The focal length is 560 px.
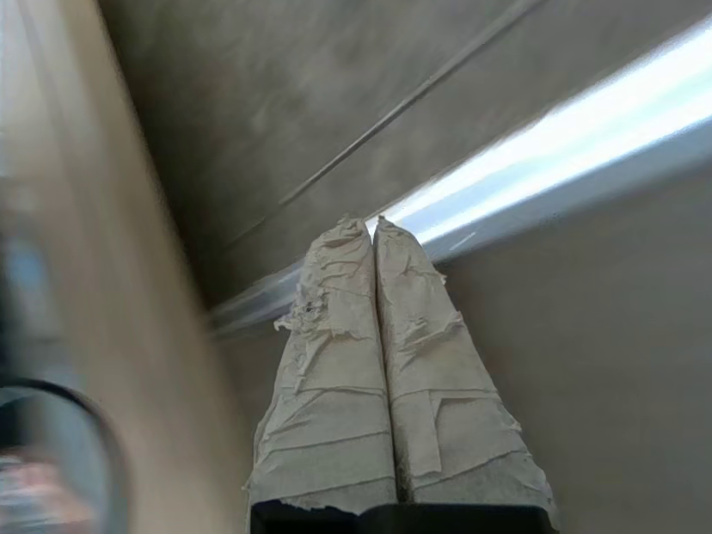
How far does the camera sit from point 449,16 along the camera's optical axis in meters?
0.33

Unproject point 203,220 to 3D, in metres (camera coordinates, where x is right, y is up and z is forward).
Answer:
(-0.187, 0.057, 0.668)

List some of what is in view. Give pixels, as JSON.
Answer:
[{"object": "wooden panel", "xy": [114, 306]}]

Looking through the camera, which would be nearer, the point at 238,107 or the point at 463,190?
the point at 463,190

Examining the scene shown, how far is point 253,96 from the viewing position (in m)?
0.51

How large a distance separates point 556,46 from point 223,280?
1.565ft

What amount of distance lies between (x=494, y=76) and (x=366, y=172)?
129 millimetres

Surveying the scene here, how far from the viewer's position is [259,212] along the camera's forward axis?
0.56 m

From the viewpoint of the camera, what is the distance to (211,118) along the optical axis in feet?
1.92

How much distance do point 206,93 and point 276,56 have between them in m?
0.14

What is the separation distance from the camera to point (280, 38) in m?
0.46

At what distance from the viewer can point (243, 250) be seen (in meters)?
0.61

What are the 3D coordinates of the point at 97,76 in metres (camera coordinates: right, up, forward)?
(-0.276, 0.203, 0.573)

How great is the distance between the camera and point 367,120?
0.41 meters

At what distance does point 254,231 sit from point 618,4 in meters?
0.40

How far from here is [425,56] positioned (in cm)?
35.4

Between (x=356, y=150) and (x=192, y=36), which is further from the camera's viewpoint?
(x=192, y=36)

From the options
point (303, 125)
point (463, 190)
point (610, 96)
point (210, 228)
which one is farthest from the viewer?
point (210, 228)
